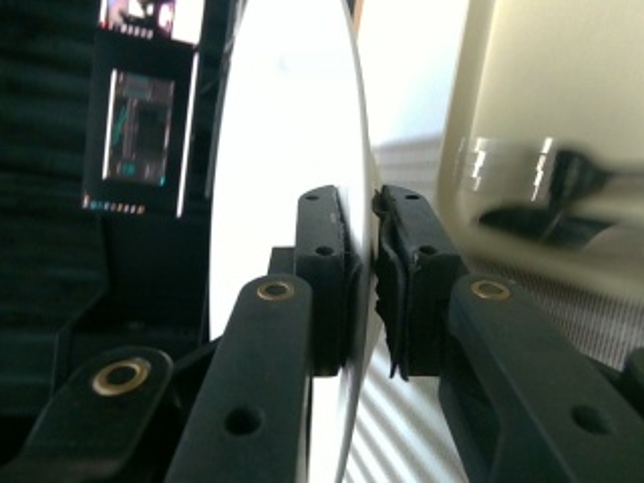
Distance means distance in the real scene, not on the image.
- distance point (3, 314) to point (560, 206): 2.64 meters
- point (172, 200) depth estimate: 1.74 meters
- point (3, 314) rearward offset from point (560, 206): 2.01 meters
